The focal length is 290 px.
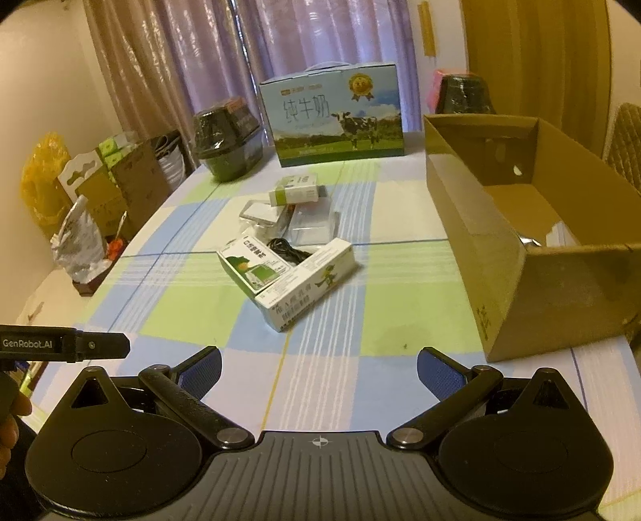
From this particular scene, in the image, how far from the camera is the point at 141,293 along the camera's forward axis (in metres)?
0.417

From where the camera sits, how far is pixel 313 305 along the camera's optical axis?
33.5 centimetres

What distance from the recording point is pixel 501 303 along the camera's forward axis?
19.7cm

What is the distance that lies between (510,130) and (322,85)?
0.352 m

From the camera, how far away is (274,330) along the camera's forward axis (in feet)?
1.046

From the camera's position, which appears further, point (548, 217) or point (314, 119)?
point (314, 119)

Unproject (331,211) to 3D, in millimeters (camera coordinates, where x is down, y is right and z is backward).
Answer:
(-106, 20, -467)

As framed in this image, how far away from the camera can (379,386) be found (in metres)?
0.247

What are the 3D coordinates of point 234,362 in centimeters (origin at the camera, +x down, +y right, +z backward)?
(8.7, -8.8, -29.5)

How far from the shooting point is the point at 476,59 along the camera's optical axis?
0.506m

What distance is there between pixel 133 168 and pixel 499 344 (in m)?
1.428

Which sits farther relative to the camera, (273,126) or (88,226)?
(88,226)

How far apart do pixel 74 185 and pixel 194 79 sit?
0.841 m

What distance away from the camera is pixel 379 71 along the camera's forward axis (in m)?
0.455

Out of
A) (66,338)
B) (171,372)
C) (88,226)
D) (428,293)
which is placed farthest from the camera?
(88,226)

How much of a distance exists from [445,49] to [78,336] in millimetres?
1029

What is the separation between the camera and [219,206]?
56.6 cm

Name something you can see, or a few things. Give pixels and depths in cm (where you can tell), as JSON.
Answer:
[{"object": "long white box", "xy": [311, 289], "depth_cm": 32.3}, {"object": "milk gift carton", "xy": [333, 116], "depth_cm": 53.7}, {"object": "white-and-green carton", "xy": [297, 192], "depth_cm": 41.9}, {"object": "black cable", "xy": [291, 251]}, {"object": "green box", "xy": [250, 265], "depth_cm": 36.0}, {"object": "open cardboard box", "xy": [533, 249], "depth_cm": 15.1}]
